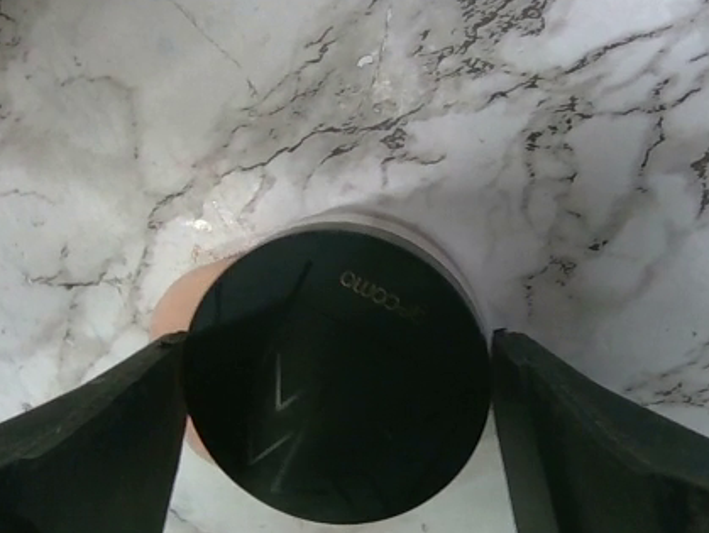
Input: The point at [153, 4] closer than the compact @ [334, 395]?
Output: no
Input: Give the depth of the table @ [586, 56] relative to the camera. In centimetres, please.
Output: 13.0 centimetres
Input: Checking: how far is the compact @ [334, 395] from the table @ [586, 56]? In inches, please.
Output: 3.3 inches
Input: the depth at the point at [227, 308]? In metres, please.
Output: 0.136 metres
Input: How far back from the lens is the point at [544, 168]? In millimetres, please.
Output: 139 millimetres
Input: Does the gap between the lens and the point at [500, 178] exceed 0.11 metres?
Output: yes
